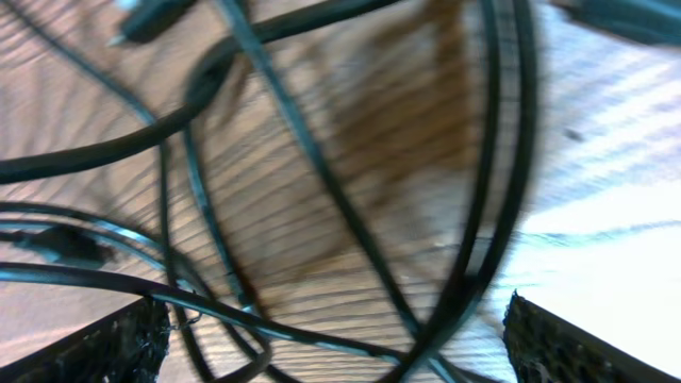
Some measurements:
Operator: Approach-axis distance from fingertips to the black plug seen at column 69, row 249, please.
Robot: ~66 mm
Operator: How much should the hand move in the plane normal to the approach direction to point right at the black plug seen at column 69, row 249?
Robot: 132 mm to the left and 26 mm down
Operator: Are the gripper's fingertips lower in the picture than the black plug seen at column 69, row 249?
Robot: yes
